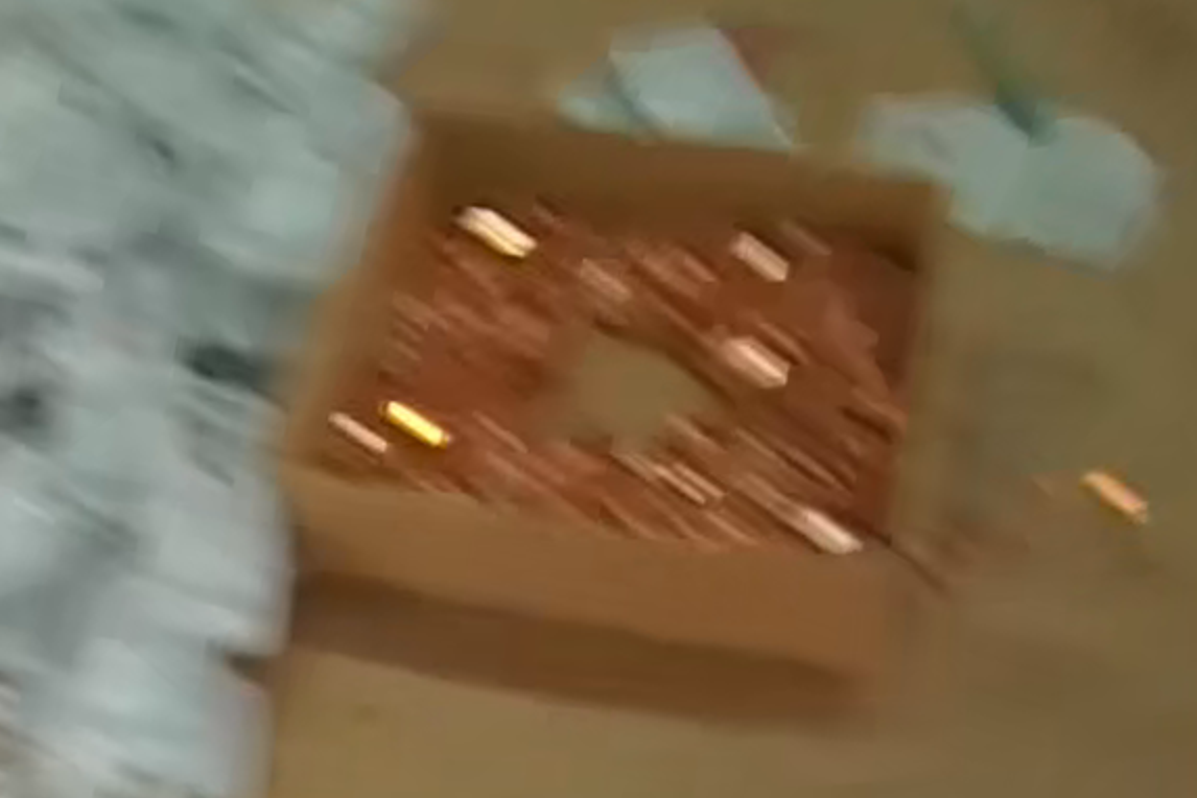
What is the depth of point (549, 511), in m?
0.56
